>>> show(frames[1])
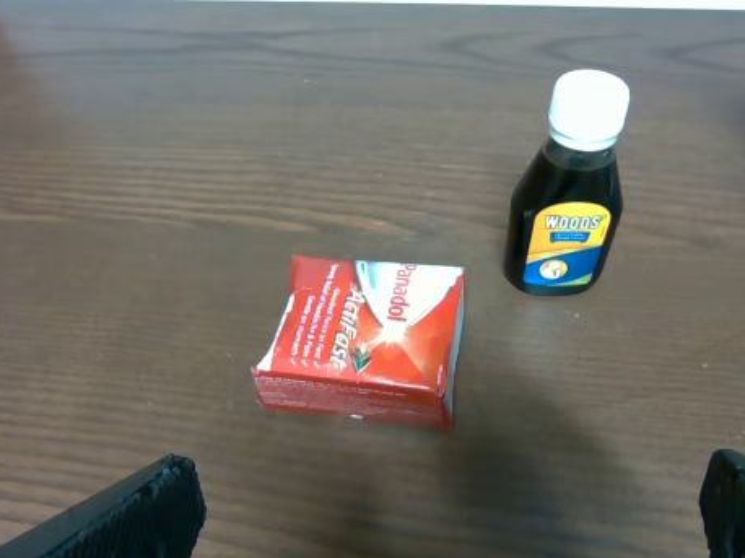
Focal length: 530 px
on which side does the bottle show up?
Right
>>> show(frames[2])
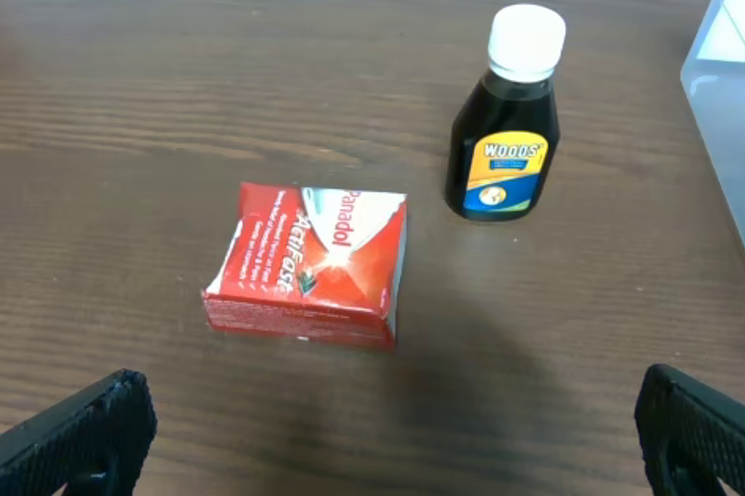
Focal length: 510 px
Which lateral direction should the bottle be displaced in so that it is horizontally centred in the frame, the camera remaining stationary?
Left
